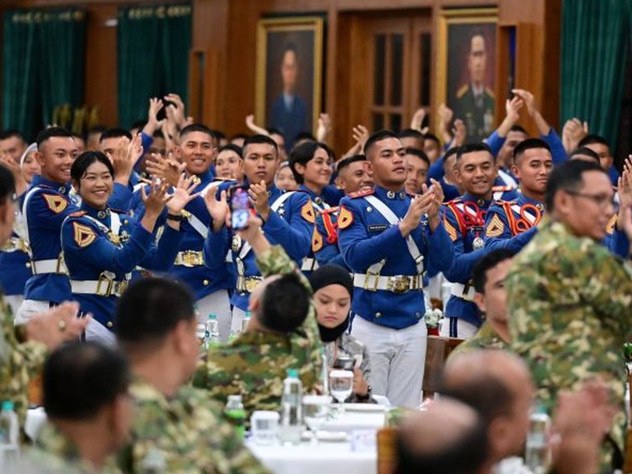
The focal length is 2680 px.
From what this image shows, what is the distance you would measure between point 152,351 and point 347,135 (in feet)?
61.4

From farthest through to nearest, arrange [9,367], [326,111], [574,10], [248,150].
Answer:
1. [326,111]
2. [574,10]
3. [248,150]
4. [9,367]

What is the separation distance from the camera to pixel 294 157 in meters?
17.8

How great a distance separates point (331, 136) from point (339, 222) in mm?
11414

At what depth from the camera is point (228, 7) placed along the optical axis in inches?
1075

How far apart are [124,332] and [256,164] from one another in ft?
28.7

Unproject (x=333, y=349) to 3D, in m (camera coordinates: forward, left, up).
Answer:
(12.37, -0.08, -0.52)

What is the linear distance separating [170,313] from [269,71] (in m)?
19.9

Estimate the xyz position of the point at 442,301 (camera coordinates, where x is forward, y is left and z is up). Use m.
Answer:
(18.82, -0.89, -0.46)

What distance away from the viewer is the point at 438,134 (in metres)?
24.2

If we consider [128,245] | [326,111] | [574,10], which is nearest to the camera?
[128,245]

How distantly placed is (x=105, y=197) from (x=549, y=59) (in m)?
8.98

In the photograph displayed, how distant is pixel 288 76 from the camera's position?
27184 millimetres

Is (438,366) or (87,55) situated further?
(87,55)

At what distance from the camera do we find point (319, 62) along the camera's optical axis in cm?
2659

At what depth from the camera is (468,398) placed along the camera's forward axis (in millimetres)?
6657

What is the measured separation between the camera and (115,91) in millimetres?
30717

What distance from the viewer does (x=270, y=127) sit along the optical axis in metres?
27.1

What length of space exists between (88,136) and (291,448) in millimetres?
17987

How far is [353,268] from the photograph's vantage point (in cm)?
1458

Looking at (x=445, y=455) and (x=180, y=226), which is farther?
(x=180, y=226)

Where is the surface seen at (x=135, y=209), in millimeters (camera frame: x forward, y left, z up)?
(16683, 1125, 174)

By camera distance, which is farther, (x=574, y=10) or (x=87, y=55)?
(x=87, y=55)
